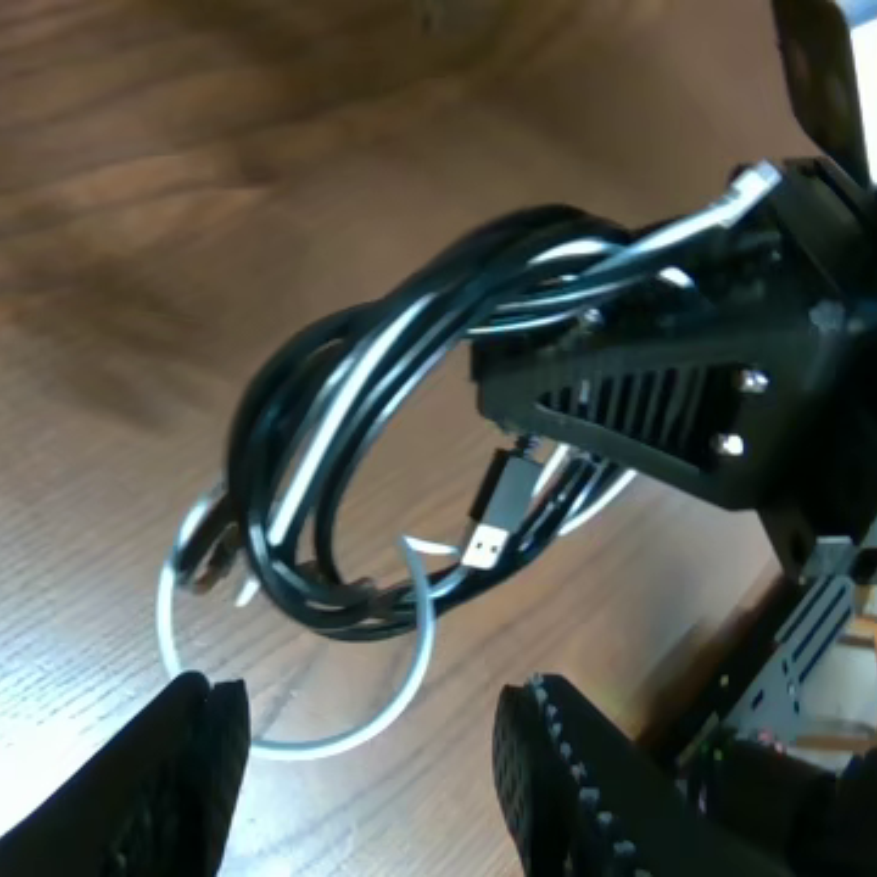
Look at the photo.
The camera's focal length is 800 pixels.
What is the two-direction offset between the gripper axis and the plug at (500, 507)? Right 3.5 cm / down 3.8 cm.
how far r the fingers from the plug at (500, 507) About 12.5 cm.
